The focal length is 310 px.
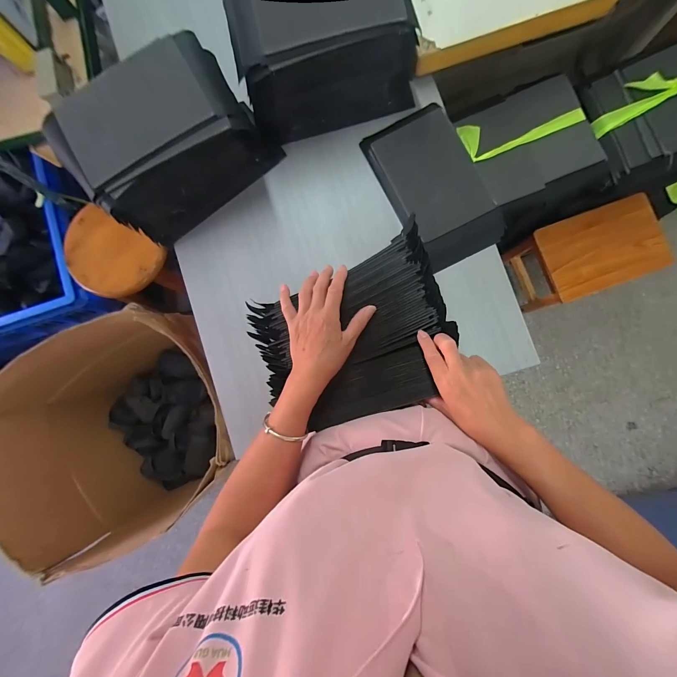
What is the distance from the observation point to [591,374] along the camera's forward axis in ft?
3.979

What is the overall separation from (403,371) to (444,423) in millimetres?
86

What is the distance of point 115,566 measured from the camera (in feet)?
4.587

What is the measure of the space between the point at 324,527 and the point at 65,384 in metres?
1.167

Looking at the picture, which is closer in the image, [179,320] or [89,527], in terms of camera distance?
[179,320]

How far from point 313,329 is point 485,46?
0.612 m

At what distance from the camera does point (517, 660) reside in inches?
5.99

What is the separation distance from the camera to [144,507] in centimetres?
121.0

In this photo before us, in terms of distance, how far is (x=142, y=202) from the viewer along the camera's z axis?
1.634 ft

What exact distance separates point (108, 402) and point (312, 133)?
118.9cm

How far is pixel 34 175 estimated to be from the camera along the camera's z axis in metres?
0.882

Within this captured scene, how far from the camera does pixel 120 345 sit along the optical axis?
1083mm

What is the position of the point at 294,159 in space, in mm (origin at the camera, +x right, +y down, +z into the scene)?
(-88, -360, 616)

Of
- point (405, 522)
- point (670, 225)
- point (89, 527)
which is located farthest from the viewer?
point (670, 225)

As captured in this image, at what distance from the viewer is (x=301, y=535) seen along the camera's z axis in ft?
0.730

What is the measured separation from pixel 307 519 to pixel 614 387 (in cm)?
146.3

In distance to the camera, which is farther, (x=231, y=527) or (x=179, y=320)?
(x=179, y=320)

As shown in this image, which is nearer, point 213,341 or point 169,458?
point 213,341

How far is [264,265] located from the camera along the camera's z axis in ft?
1.993

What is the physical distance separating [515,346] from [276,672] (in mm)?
560

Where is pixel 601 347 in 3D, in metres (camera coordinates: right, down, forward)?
(1.057, 0.034, 1.234)

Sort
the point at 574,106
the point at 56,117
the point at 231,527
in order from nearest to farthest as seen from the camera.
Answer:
1. the point at 231,527
2. the point at 56,117
3. the point at 574,106

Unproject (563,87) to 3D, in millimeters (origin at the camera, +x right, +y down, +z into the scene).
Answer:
(502, -561, 686)
